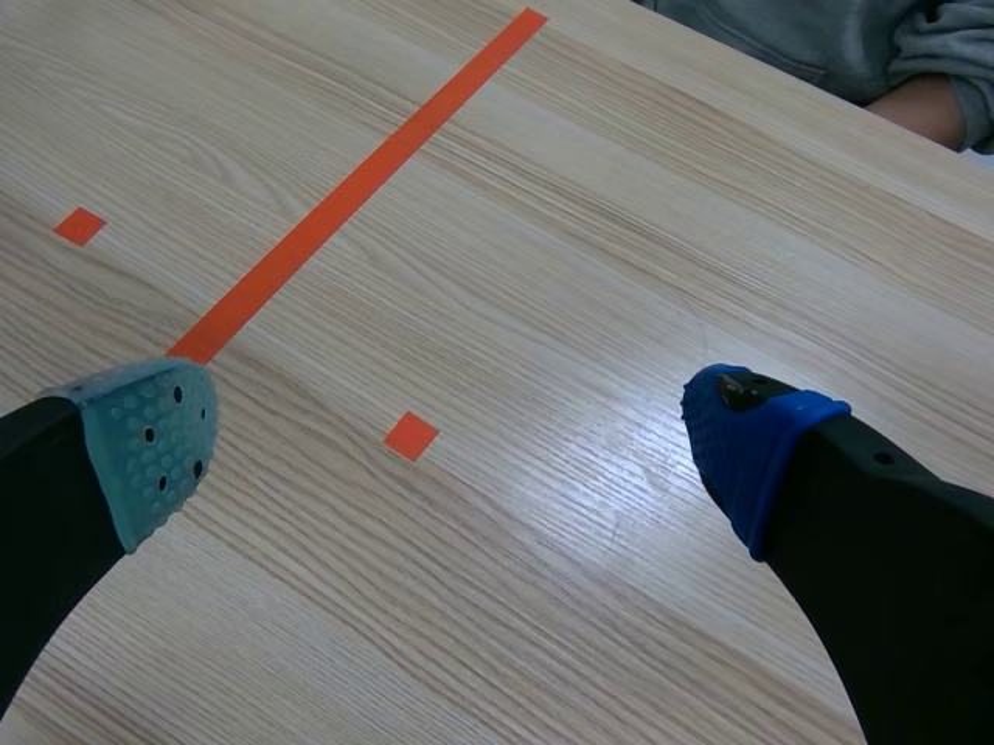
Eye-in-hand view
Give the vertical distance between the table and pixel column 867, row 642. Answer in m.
0.213
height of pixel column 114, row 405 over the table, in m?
0.204
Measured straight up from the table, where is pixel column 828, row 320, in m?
0.000
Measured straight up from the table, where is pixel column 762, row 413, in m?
0.211
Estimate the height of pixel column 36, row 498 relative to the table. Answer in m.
0.208
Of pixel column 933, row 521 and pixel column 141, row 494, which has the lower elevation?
pixel column 141, row 494
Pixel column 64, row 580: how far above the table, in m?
0.197
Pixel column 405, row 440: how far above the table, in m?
0.000
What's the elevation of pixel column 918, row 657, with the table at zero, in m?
0.220
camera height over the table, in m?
0.289
